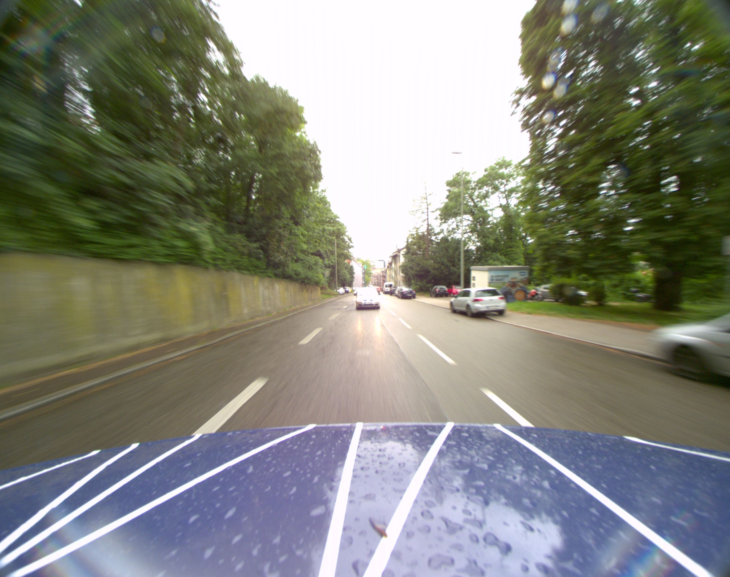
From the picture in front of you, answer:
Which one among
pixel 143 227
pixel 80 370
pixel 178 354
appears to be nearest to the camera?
pixel 80 370

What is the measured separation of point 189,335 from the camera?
29.4 ft

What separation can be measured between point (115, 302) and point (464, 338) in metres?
9.55

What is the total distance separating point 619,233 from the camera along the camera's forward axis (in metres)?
11.2

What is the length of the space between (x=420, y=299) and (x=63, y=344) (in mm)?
31439

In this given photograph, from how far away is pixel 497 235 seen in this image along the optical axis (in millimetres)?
43175

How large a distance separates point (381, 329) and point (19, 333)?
887 cm

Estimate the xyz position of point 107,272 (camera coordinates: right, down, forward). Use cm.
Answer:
(-609, -38, 622)

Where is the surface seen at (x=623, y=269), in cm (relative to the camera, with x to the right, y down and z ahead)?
(1080, -81, 1147)

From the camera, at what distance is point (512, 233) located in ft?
131

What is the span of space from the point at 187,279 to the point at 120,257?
2549mm

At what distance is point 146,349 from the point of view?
7.22 meters

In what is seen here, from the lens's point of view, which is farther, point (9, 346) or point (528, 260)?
point (528, 260)

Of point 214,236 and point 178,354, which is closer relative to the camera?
point 178,354

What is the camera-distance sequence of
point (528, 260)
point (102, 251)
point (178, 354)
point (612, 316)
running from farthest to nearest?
point (528, 260) → point (612, 316) → point (178, 354) → point (102, 251)

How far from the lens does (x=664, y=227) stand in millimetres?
10933

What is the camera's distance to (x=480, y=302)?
42.8 ft

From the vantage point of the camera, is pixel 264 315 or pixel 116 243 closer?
pixel 116 243

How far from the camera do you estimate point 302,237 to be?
2677 cm

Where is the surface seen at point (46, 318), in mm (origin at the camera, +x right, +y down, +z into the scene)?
(-6054, 561, 4975)

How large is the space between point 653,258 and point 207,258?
17355 mm

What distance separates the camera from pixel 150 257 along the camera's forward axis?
7454 millimetres

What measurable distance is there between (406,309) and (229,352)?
1340 centimetres
